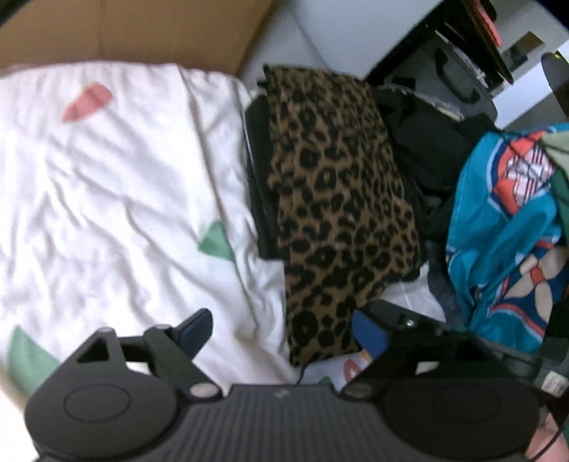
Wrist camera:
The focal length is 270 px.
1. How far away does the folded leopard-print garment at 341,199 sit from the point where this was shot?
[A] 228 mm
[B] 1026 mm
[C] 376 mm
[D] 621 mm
A
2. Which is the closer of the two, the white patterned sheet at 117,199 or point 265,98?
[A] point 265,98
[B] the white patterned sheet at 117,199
B
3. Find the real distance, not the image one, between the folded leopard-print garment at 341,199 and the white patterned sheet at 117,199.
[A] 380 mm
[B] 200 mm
B
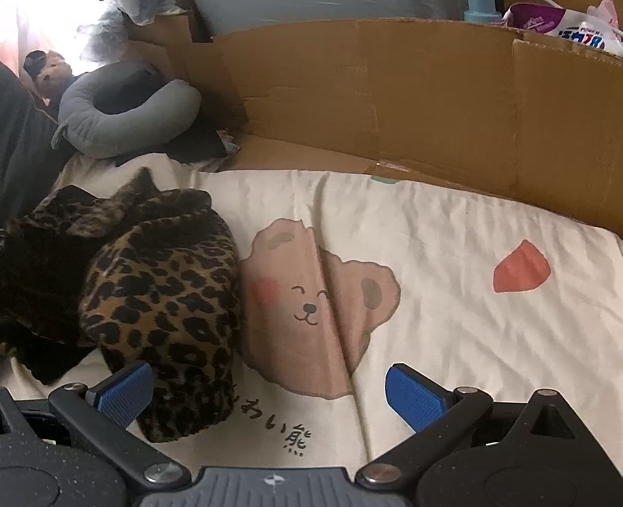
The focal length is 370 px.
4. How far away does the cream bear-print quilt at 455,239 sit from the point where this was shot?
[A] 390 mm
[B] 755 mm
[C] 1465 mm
A
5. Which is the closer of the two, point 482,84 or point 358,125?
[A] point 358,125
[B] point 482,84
B
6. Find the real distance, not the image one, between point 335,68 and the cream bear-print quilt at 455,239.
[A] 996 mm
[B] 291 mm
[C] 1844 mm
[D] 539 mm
B
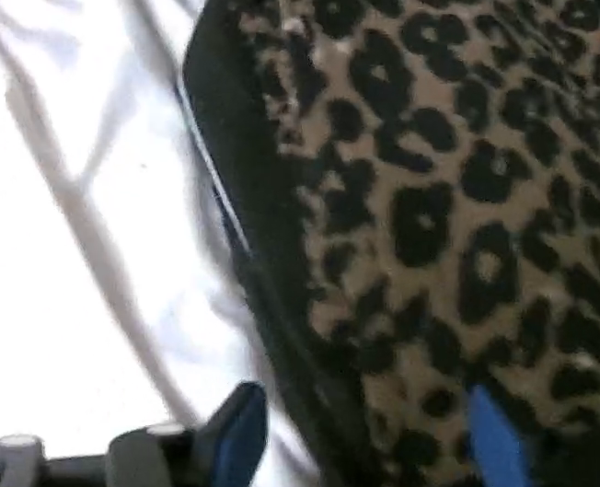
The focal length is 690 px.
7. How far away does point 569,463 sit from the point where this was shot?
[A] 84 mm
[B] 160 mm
A
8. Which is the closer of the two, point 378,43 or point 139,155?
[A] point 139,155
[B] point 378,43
B
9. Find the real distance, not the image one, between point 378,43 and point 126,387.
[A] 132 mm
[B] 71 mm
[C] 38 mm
A
